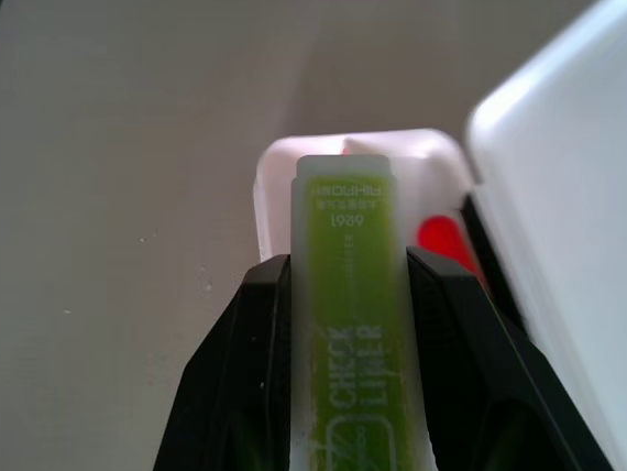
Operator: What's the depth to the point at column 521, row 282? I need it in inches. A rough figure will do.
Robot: 6 inches
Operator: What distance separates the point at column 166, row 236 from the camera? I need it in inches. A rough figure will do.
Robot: 7 inches
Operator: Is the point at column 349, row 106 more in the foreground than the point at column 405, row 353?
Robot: no
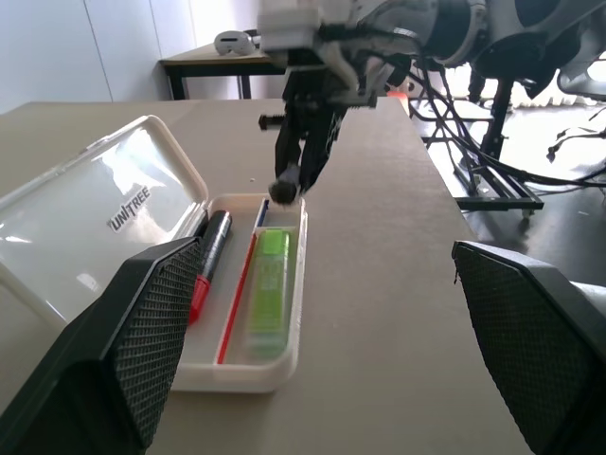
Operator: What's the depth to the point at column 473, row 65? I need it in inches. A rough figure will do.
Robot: 14 inches
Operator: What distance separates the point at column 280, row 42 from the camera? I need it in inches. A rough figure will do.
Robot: 9 inches
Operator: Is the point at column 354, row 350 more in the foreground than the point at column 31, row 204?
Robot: no
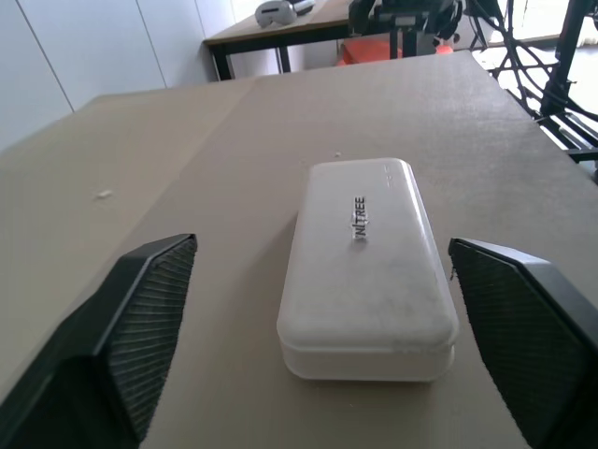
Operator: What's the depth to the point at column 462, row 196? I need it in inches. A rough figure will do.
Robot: 12 inches
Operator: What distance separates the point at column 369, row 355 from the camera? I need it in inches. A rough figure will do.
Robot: 6 inches
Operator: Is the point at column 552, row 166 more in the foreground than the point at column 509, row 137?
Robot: yes
